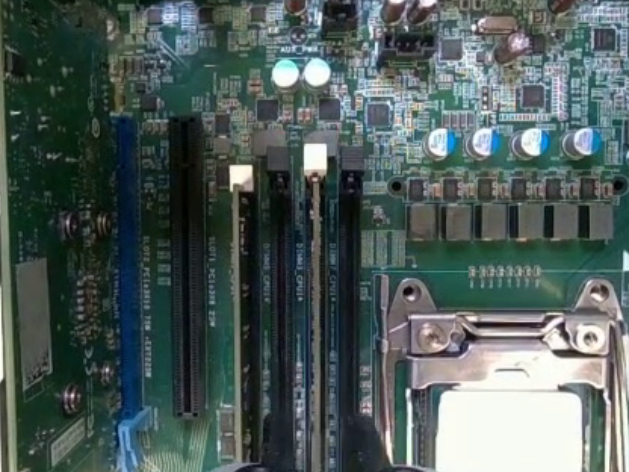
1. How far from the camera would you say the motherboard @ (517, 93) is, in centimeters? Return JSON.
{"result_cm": 18.3}
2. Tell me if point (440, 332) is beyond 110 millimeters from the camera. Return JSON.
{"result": true}
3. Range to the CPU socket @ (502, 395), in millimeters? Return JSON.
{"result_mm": 180}
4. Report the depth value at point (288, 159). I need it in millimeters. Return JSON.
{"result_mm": 168}
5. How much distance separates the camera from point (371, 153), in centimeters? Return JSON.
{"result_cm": 18.3}
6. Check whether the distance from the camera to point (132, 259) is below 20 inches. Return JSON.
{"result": true}
